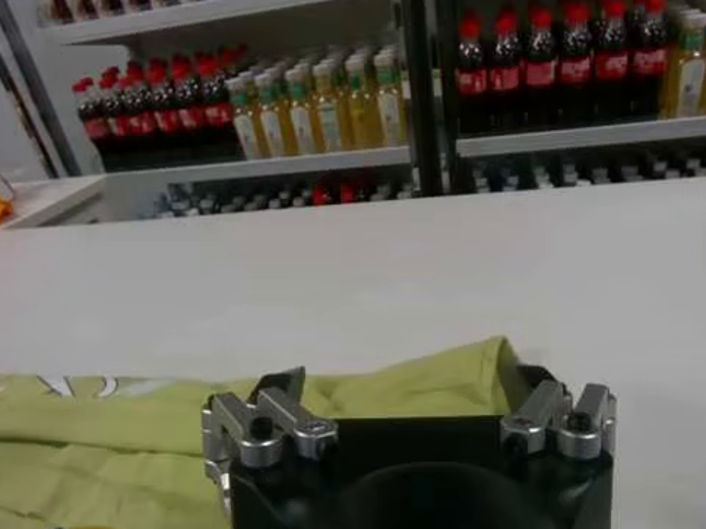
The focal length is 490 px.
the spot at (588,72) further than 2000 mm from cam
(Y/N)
N
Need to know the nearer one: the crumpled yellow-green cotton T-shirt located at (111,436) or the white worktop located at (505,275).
crumpled yellow-green cotton T-shirt
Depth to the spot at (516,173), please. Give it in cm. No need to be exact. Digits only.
124
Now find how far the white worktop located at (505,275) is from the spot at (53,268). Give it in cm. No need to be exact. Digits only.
58
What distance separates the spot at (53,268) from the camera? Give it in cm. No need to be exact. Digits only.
66
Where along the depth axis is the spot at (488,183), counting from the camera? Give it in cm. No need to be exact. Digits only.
125
